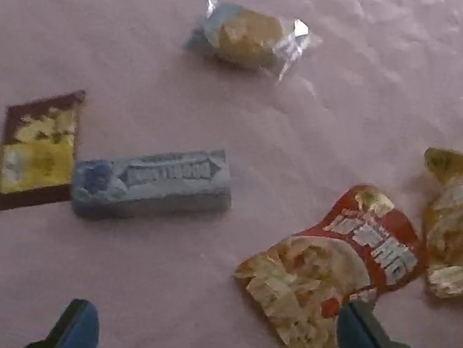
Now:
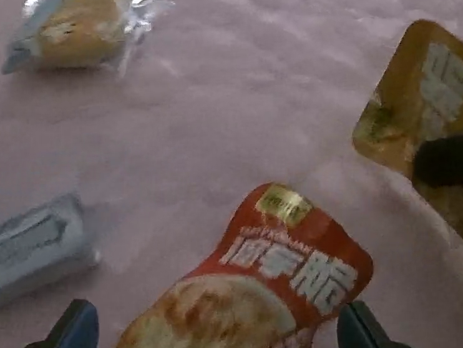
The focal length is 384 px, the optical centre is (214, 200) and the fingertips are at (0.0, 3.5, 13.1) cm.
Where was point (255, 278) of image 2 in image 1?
[348, 243]
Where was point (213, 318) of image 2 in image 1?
[315, 263]
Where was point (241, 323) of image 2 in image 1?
[333, 272]
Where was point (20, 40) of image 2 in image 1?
[203, 29]
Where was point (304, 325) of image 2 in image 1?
[375, 285]
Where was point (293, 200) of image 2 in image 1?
[382, 200]
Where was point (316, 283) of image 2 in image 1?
[388, 258]
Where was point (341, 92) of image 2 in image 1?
[429, 146]
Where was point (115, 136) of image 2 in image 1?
[259, 124]
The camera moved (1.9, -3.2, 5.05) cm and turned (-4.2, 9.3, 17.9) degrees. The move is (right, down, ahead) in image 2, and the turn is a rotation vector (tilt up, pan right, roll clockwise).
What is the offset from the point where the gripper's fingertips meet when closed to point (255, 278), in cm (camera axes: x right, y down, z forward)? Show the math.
In image 1: (348, 243)
Lens distortion: small
Corrected for the turn = (348, 243) rotated by (4.2, -9.3, -17.9) degrees = (284, 182)
Disparity in y = 182 - 278 = -96 px
Pixels from centre = 182 - 200 = -18 px
Depth = (focal length × move down - pixels from centre × move ahead) / disparity = (384 × (-3.2) - (-18) × 5.05) / (-96) = (-1228.8 - (-90.9)) / (-96) = -1137.9 / (-96) = 11.9 cm
Right of the camera = (x - centre x) × depth / focal length = (255 - 214) × 11.9 / 384 = 1.3 cm
Down from the camera = (y - centre y) × depth / focal length = (278 - 200) × 11.9 / 384 = 2.4 cm
From the fingertips = (right, down, depth) - fingertips = (1.3, 2.4, 11.9) - (0.0, 3.5, 13.1) = (1.3, -1.1, -1.2) cm
Between the fingers? maybe
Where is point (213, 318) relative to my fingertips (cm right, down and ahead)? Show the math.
In image 1: (315, 263)
Lens distortion: small
Corrected for the turn = (315, 263) rotated by (4.2, -9.3, -17.9) degrees = (261, 210)
Disparity in y = 210 - 318 = -108 px
Pixels from centre = 210 - 200 = 10 px
Depth = (focal length × move down - pixels from centre × move ahead) / disparity = (384 × (-3.2) - 10 × 5.05) / (-108) = (-1228.8 - 50.5) / (-108) = -1279.3 / (-108) = 11.8 cm
Right of the camera ≈ -0.1 cm
Down from the camera ≈ 3.8 cm
From the fingertips = (right, down, depth) - fingertips = (-0.1, 3.8, 11.8) - (0.0, 3.5, 13.1) = (-0.1, 0.3, -1.3) cm
Between the fingers? yes
